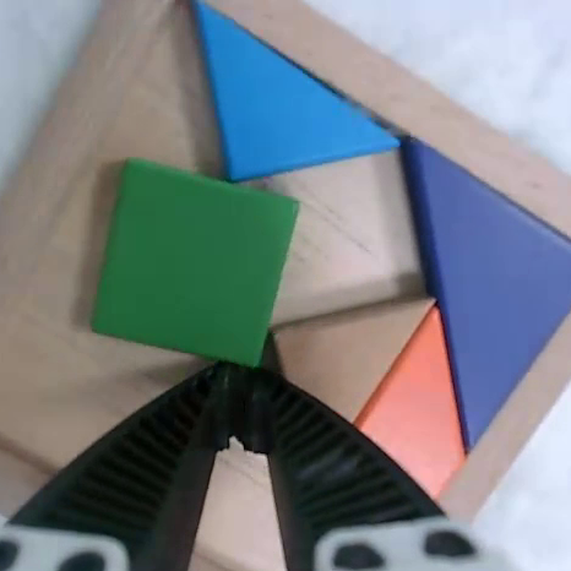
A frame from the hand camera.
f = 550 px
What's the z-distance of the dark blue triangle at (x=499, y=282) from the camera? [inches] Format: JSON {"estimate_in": 4.6}
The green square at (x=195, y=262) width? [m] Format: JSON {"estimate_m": 0.037}
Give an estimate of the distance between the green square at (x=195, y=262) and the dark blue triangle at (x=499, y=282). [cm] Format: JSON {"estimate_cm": 6.4}
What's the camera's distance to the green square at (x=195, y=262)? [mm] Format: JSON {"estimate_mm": 116}
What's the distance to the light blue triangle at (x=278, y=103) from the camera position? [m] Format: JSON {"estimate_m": 0.113}
